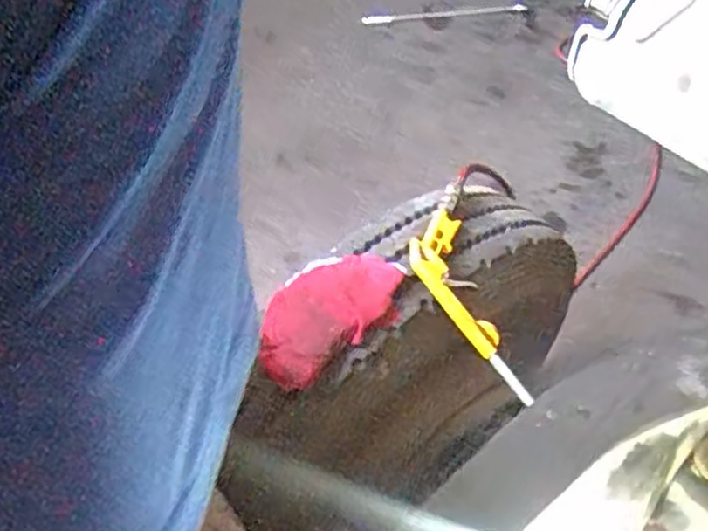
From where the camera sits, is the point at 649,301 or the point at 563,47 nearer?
the point at 649,301

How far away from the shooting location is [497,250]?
2.862 feet

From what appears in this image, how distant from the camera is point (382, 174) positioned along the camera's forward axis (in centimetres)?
200.9

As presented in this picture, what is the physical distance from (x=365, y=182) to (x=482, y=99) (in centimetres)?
43.8

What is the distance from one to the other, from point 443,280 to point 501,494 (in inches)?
11.30

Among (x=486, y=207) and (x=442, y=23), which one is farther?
(x=442, y=23)

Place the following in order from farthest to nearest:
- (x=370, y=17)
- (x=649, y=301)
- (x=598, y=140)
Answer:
(x=370, y=17), (x=598, y=140), (x=649, y=301)

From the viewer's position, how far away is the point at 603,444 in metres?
0.540

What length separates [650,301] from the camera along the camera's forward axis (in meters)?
1.690

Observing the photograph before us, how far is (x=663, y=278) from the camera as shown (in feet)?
5.572

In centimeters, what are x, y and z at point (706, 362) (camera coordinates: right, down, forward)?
(28.7, 7.9, 56.9)

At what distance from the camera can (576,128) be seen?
2.044 m

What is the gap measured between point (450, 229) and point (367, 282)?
126mm

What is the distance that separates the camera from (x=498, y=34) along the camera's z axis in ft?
7.125

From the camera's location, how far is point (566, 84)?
2.079 metres

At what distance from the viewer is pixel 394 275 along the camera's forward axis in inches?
30.95

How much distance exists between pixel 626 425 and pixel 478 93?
1.703 meters

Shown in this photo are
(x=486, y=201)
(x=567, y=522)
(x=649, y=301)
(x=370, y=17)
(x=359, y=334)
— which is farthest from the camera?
(x=370, y=17)

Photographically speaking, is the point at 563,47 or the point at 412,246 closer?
the point at 412,246

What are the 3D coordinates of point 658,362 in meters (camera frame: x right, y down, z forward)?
(0.253, 0.080, 0.582)

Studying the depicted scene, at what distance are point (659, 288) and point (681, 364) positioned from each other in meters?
1.220

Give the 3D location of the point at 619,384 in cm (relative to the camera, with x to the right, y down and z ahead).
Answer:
(21.7, 9.7, 57.2)

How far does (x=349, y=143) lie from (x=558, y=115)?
628 millimetres
